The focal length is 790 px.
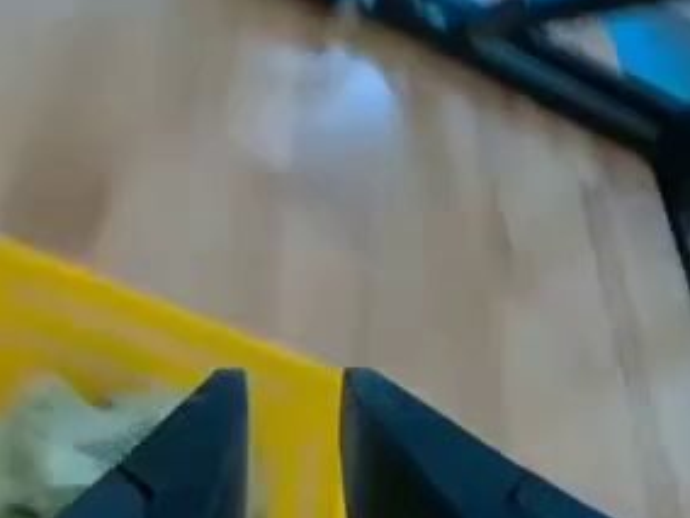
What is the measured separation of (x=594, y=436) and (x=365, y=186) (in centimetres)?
19.0

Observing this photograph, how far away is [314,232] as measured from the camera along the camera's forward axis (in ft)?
1.43

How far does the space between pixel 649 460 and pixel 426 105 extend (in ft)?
0.87

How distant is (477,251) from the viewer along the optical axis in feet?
1.66

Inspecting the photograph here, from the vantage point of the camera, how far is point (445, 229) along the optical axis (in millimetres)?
502

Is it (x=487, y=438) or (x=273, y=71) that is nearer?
(x=487, y=438)

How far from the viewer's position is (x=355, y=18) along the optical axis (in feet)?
1.92

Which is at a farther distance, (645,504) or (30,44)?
(645,504)

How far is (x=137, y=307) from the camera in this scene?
10.97 inches

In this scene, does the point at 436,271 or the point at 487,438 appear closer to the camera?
the point at 487,438

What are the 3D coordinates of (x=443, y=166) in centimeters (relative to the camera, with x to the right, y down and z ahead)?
(6.1, -6.0, 53.8)

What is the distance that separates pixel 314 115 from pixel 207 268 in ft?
0.51

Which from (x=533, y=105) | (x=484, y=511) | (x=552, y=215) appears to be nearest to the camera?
(x=484, y=511)

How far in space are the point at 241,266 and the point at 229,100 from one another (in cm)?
11.8

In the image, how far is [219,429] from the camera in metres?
0.08

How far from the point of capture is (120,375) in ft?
0.99

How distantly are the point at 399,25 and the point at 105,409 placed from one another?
0.41m

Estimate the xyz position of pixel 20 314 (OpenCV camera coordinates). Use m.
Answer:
(-0.120, 0.021, 0.276)

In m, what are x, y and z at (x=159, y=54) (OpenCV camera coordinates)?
(-0.108, -0.118, 0.445)

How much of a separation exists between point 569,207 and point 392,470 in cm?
54.0

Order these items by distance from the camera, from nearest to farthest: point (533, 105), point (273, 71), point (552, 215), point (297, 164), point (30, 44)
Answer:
point (30, 44), point (297, 164), point (273, 71), point (552, 215), point (533, 105)

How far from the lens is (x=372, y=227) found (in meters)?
0.47

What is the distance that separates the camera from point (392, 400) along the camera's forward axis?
0.10 meters
